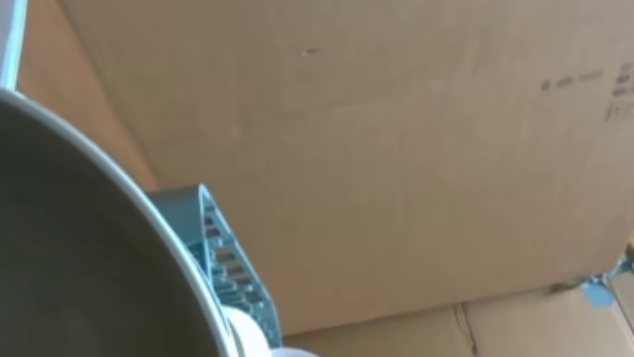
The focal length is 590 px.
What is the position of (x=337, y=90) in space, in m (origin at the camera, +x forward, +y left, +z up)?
(0.751, -0.023, 0.110)

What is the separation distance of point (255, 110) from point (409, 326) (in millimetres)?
731

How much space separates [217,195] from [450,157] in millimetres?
346

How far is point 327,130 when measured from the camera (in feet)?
2.638

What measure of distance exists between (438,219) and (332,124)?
32.0cm

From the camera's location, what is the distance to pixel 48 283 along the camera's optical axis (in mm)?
116

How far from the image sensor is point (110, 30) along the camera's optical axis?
0.618 metres

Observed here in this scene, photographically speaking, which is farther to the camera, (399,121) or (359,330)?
(359,330)

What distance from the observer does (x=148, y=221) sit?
0.092 metres

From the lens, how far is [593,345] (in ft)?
4.055

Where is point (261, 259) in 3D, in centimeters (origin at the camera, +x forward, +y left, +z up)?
(102.6, 9.9, -14.1)

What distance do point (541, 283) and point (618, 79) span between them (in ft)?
1.858

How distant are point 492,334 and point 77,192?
1.269m

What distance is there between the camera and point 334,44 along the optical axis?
2.277ft

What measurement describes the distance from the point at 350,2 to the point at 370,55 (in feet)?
0.268

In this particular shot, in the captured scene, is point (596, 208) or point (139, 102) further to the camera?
point (596, 208)

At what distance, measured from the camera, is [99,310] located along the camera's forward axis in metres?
0.116

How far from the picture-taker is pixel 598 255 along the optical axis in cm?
122.1

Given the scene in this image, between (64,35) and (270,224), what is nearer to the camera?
(64,35)

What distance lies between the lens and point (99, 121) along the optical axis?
0.625 m

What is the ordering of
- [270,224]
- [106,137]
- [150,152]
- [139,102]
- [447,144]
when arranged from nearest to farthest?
[106,137]
[139,102]
[150,152]
[447,144]
[270,224]

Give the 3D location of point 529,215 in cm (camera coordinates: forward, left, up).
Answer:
(106.1, -35.8, -6.5)

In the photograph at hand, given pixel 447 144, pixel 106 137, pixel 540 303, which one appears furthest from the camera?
pixel 540 303
